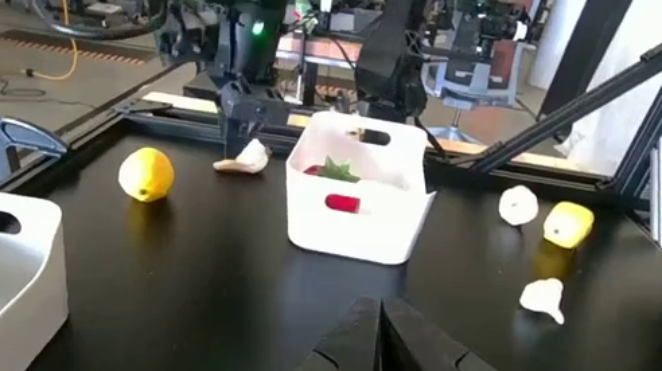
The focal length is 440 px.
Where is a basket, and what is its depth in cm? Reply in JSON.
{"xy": [358, 219], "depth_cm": 39.4}
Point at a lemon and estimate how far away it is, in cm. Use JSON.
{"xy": [145, 172], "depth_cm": 43.5}
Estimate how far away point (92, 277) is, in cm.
34.8
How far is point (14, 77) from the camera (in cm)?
327.1
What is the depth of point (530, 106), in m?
3.868
